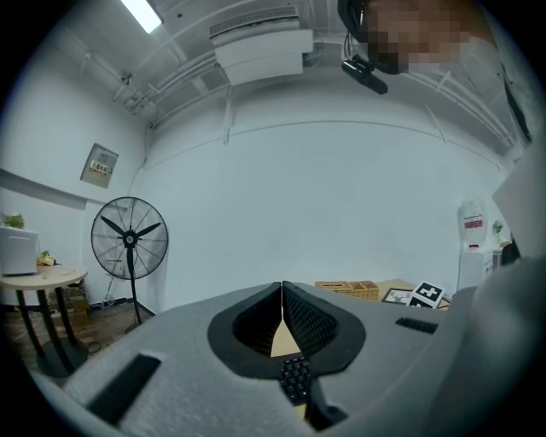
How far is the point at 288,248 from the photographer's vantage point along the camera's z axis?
86.1 centimetres

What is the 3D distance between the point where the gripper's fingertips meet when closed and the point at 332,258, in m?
0.809

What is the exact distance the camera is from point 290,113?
41.69 inches

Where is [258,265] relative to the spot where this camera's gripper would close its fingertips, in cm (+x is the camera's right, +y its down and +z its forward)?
(-13.1, 27.6, 77.0)

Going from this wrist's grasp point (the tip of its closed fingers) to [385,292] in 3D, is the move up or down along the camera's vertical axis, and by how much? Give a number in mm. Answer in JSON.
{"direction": "down", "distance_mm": 365}

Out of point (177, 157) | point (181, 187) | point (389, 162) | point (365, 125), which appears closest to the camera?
point (389, 162)

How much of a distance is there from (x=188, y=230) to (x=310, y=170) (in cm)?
116.6

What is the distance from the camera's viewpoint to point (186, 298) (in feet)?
3.104

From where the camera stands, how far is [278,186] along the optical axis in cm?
94.5

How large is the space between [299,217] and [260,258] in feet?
1.296

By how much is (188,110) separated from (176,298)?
2476mm

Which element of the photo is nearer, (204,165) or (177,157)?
(204,165)

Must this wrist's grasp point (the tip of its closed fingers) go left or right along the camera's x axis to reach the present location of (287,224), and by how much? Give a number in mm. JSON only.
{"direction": "right", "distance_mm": 67}

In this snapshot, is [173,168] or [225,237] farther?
[173,168]

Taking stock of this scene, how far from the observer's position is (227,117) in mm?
1132

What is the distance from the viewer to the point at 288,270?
839mm

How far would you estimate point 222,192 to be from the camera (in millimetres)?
1028

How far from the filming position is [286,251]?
862 mm

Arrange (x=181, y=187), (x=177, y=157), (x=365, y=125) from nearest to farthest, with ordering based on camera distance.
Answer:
1. (x=365, y=125)
2. (x=181, y=187)
3. (x=177, y=157)

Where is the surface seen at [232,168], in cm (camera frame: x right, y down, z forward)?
(-38.1, -43.6, 104.9)

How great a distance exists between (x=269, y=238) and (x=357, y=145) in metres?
1.042

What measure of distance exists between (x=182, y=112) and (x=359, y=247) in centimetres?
281.0

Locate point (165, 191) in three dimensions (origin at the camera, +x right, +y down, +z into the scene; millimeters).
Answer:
(-1251, -307, 1187)

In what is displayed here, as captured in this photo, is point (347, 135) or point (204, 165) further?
point (204, 165)

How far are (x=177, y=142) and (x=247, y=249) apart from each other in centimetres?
170.0

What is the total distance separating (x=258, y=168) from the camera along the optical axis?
3.281 ft

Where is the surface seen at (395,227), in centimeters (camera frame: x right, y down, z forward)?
(86.8, 6.5, 74.2)
